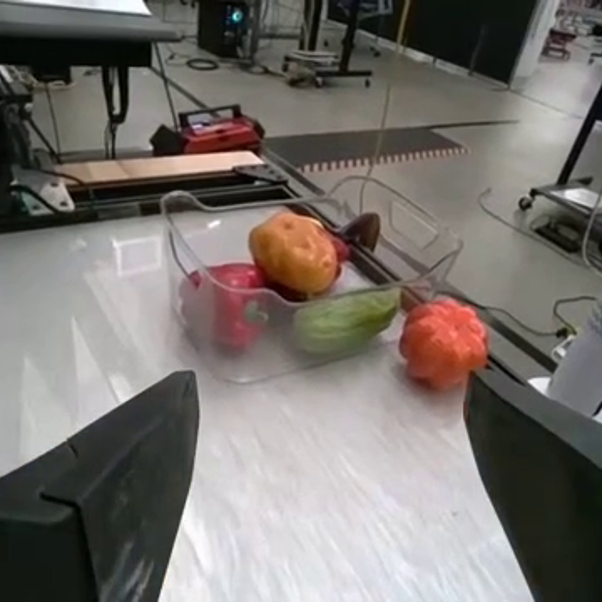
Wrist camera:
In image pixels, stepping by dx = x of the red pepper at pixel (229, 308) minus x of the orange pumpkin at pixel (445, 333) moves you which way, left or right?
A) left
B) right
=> A
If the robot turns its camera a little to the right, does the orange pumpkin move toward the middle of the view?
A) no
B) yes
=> B
